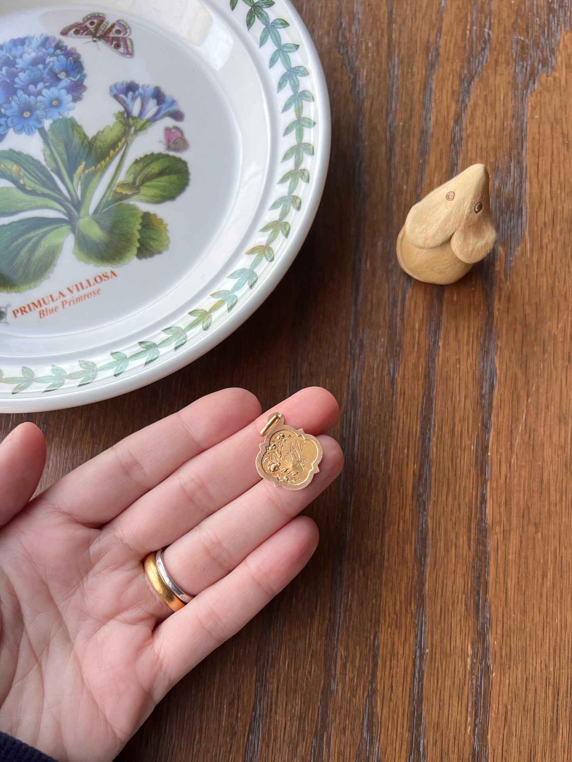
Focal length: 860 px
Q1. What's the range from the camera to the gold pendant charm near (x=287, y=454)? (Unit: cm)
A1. 27.9 cm.

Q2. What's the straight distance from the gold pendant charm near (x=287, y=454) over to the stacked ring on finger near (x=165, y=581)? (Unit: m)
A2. 0.060 m.

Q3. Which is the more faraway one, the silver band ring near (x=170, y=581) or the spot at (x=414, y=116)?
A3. The spot at (x=414, y=116).

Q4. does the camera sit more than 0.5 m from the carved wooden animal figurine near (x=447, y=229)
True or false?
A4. False.

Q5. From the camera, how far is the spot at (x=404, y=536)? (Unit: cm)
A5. 29.8 cm.

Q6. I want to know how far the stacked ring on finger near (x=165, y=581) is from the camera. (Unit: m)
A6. 0.286 m.

